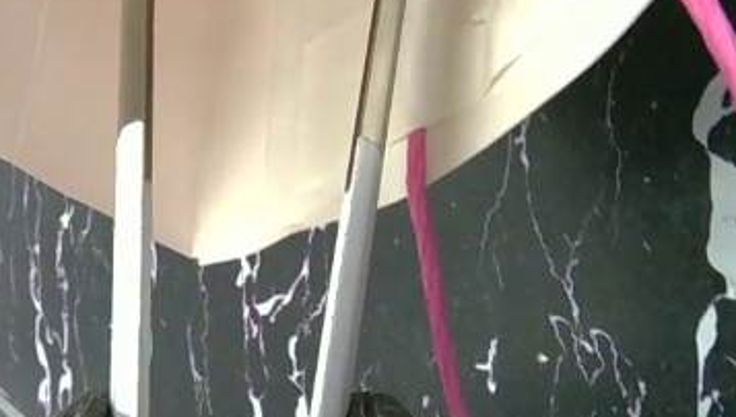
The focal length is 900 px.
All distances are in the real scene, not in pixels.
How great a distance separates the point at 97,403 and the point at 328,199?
7.4cm

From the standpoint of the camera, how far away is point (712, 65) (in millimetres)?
213

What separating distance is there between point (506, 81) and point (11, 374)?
56.1 cm

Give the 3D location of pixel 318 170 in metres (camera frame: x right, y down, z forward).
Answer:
(-0.011, -0.008, 0.198)

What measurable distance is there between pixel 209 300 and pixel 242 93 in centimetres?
19.2

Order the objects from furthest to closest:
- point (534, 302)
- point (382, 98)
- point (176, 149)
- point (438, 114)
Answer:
point (534, 302) > point (176, 149) > point (438, 114) > point (382, 98)

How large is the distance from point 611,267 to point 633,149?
3.0cm

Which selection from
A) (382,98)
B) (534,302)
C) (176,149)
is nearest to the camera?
(382,98)

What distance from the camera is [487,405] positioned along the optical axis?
265mm

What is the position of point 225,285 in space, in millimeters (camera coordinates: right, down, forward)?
(-62, 33, 380)

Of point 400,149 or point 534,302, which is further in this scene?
point 534,302

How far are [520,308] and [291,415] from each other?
0.414ft

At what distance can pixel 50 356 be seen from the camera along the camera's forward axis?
0.554 metres

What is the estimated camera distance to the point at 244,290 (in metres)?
0.370

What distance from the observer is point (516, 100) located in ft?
0.517

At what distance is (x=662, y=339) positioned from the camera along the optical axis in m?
0.222

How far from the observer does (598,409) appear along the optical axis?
235 mm

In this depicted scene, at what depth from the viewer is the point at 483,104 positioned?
0.164 m

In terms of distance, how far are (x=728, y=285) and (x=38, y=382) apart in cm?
48.6

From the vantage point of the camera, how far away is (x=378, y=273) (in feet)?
0.992

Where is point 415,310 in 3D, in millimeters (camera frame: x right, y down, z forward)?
(15, 33, 289)

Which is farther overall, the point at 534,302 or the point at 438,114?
the point at 534,302
